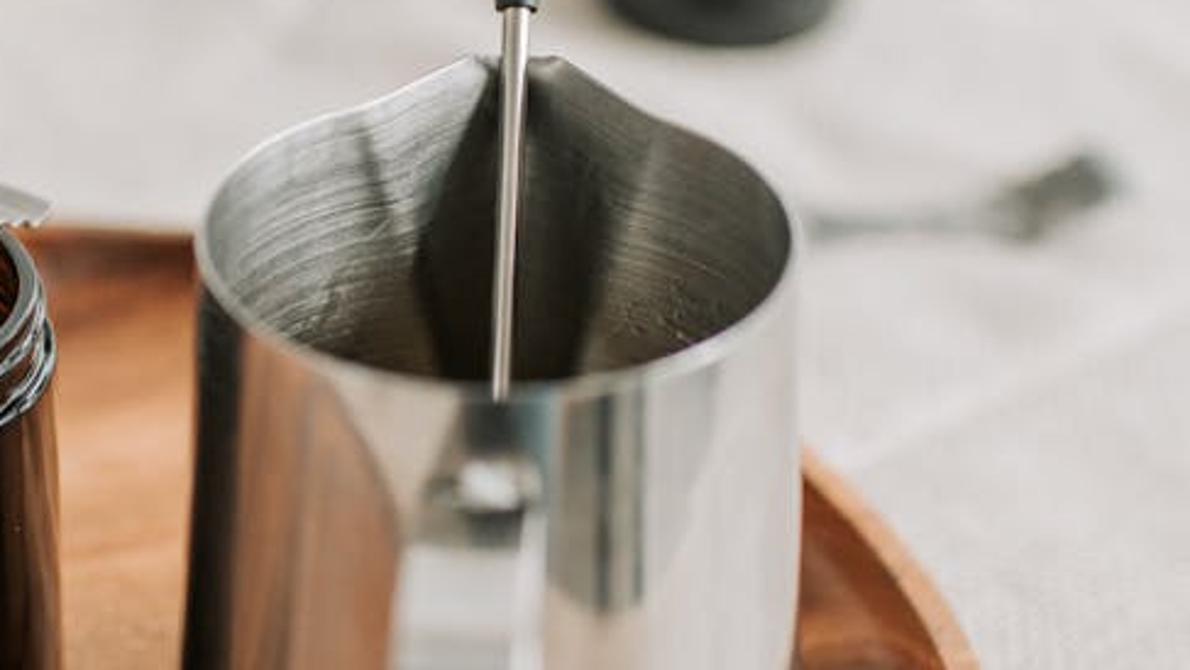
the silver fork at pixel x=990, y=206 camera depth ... 35 in
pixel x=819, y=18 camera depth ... 38 in
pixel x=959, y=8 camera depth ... 39 in
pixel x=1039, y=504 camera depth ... 31 in
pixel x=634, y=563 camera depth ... 22 in
